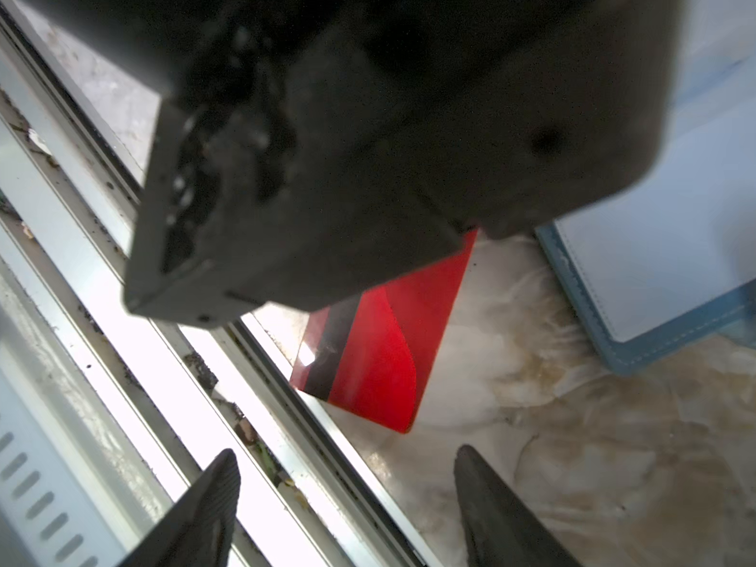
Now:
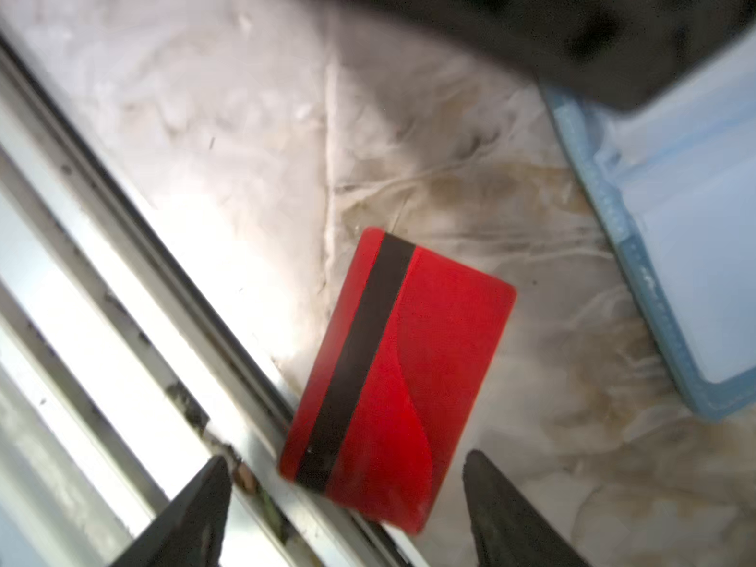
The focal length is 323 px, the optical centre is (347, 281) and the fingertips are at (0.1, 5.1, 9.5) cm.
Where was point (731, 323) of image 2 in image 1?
[633, 293]
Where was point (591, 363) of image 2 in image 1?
[524, 330]
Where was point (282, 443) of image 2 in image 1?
[277, 405]
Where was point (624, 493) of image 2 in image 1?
[557, 440]
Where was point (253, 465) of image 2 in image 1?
[252, 420]
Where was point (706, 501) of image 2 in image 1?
[628, 447]
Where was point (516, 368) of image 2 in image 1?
[463, 334]
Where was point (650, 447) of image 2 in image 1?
[577, 401]
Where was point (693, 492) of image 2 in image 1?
[616, 440]
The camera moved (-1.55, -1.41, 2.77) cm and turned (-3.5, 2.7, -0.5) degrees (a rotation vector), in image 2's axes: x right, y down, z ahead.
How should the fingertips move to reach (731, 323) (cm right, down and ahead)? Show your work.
In image 1: (633, 293)
Lens distortion: small
Corrected for the turn = (633, 293) rotated by (3.5, -2.7, 0.5) degrees = (607, 276)
Disparity in x = 607 - 731 = -124 px
Pixels from centre = 607 - 347 = 260 px
Depth = (focal length · move right - pixels from centre · move ahead) / disparity = (323 · (-1.55) - 260 · 2.77) / (-124) = (-500.65 - 720.2) / (-124) = -1220.85 / (-124) = 9.8 cm
Right of the camera = (x - centre x) · depth / focal length = (731 - 347) · 9.8 / 323 = 11.7 cm
Down from the camera = (y - centre y) · depth / focal length = (323 - 281) · 9.8 / 323 = 1.3 cm
Offset = (right, down, depth) - fingertips = (11.7, 1.3, 9.8) - (0.1, 5.1, 9.5) = (11.6, -3.8, 0.3) cm
Between the fingers? no
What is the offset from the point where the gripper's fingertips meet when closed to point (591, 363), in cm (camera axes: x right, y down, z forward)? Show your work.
In image 1: (524, 330)
Lens distortion: small
Corrected for the turn = (524, 330) rotated by (3.5, -2.7, 0.5) degrees = (503, 310)
Disparity in x = 503 - 591 = -88 px
Pixels from centre = 503 - 347 = 156 px
Depth = (focal length · move right - pixels from centre · move ahead) / disparity = (323 · (-1.55) - 156 · 2.77) / (-88) = (-500.65 - 432.12) / (-88) = -932.77 / (-88) = 10.6 cm
Right of the camera ≈ 8.0 cm
Down from the camera ≈ 2.5 cm
Offset = (right, down, depth) - fingertips = (8.0, 2.5, 10.6) - (0.1, 5.1, 9.5) = (7.9, -2.6, 1.1) cm
Between the fingers? no
